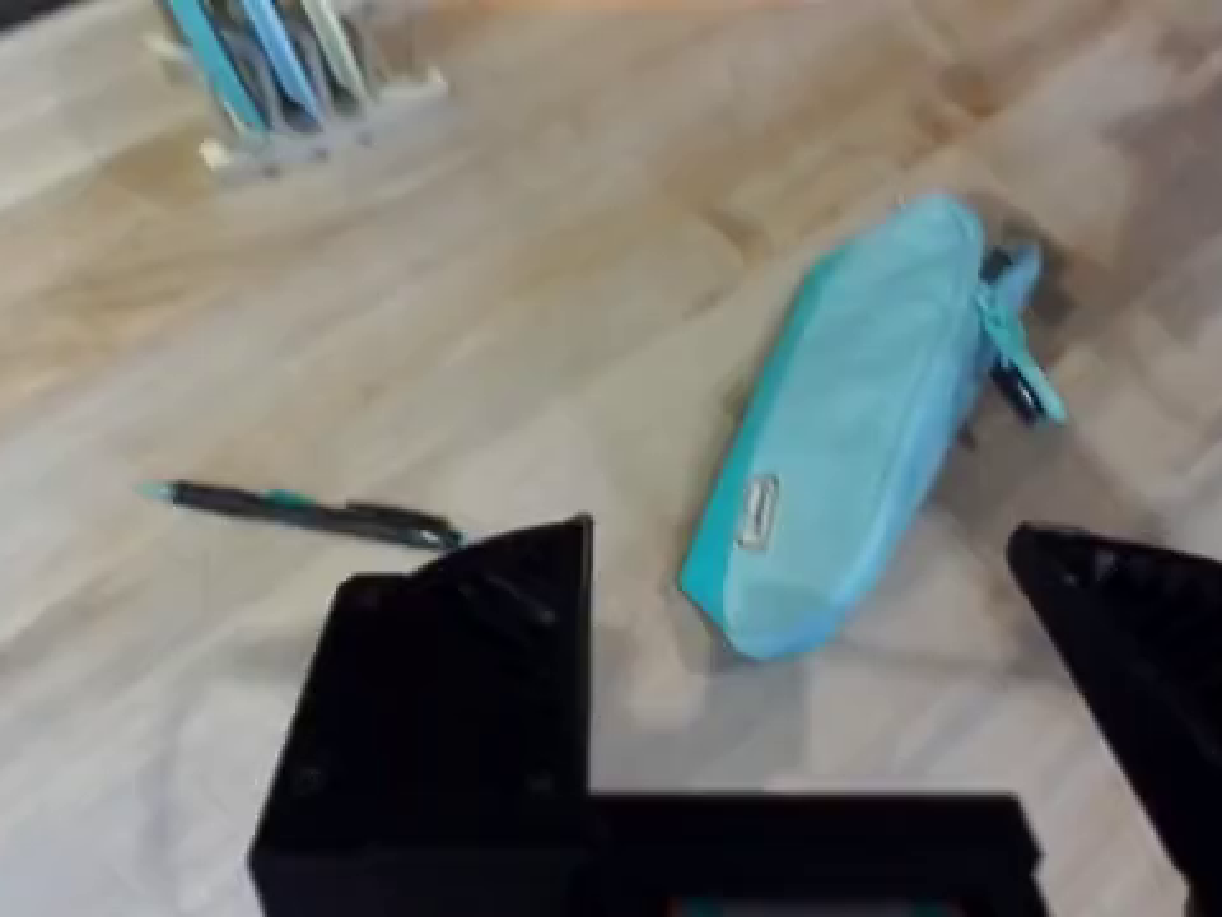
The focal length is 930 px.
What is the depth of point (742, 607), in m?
0.39
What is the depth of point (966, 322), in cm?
40.4
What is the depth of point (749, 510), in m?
0.41
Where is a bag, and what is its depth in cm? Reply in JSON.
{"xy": [902, 329], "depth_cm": 41.0}
